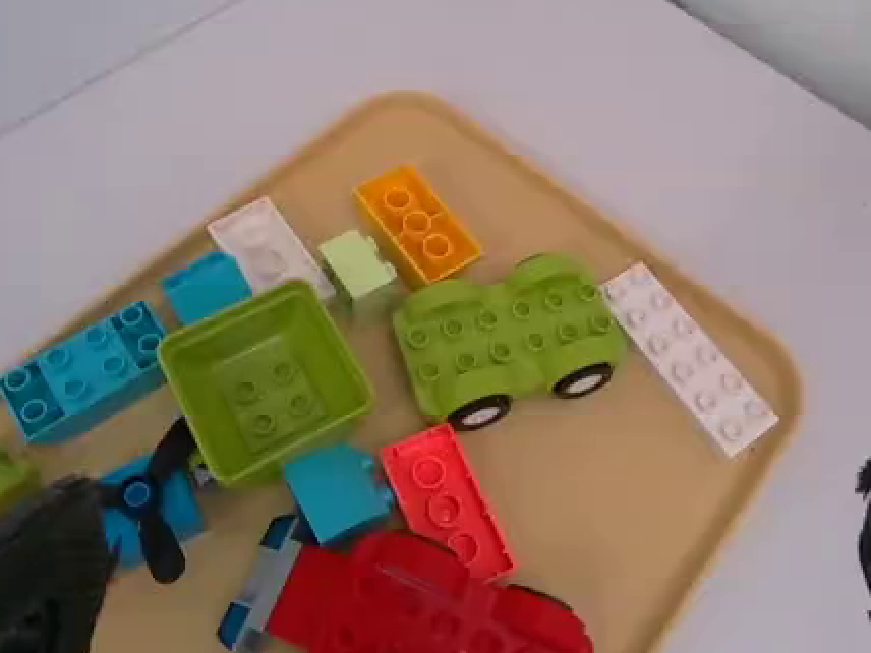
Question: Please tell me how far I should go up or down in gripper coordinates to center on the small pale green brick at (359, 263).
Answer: The gripper should go 9.5 centimetres down.

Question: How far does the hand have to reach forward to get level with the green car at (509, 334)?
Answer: The green car at (509, 334) is 22.2 centimetres ahead.

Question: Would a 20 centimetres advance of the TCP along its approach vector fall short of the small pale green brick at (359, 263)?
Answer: Yes

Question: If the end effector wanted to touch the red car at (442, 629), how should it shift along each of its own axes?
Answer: The fingertips will meet the red car at (442, 629) after a gripper-frame move of 1.4 centimetres to the left, 17.0 centimetres down and 11.2 centimetres forward.

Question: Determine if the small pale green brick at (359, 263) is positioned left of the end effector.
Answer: Yes

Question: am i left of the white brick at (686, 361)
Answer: Yes

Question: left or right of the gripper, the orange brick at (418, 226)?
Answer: That's left.

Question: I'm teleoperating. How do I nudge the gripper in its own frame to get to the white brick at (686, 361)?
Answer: Using the gripper's own axes, the move from the fingertips to the white brick at (686, 361) is 9.3 centimetres to the right, 14.2 centimetres down and 22.9 centimetres forward.

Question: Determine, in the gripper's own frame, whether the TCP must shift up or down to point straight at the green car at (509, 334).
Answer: For pointing at the green car at (509, 334), the required vertical shift in the gripper's own frame is down.

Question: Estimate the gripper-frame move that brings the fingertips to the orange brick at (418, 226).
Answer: You'd move 3.1 centimetres to the left, 9.4 centimetres down and 27.0 centimetres forward.

